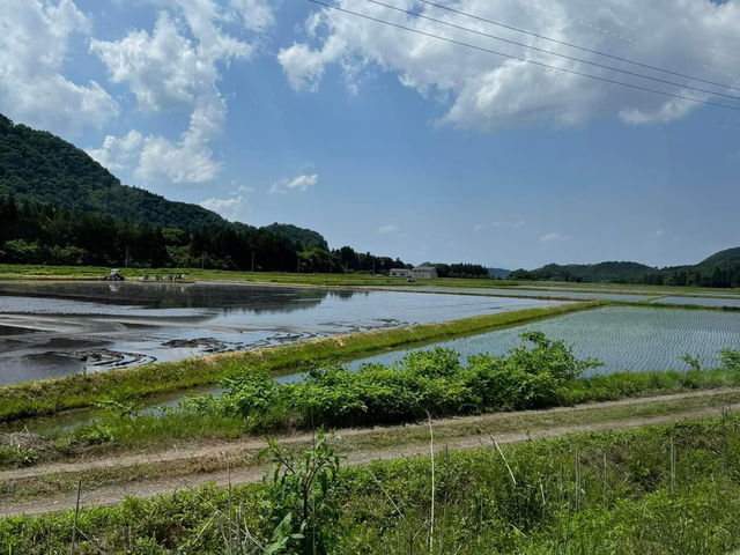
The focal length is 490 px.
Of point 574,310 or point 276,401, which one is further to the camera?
point 574,310

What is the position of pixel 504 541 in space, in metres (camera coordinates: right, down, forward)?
(1.46, 2.87, 5.30)

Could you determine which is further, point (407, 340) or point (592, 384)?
point (407, 340)

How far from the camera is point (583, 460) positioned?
7863 millimetres

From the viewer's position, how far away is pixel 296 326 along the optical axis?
89.3 ft

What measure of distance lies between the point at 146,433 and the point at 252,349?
964cm

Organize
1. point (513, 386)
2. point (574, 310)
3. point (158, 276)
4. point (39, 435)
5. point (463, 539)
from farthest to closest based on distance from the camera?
point (158, 276) → point (574, 310) → point (513, 386) → point (39, 435) → point (463, 539)

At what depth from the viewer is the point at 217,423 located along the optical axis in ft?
31.7

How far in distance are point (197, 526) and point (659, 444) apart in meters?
7.76

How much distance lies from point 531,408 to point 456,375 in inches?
81.2

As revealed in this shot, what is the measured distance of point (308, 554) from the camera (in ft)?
13.2

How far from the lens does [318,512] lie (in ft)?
13.4

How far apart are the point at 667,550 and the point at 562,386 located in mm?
9631

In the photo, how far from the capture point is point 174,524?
5434 millimetres

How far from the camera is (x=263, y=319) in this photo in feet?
97.9

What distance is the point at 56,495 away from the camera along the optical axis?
6.52 m

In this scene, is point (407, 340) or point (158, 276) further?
point (158, 276)

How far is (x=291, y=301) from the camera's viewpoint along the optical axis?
44906mm

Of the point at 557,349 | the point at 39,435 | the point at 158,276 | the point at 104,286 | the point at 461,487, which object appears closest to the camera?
the point at 461,487

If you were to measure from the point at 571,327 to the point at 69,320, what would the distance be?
29.5 m

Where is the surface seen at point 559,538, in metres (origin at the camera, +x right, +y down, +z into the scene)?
(1.68, 2.31, 4.32)

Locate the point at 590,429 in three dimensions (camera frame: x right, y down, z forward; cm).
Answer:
(476, 328, 1054)

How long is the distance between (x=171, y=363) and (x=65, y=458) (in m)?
6.95
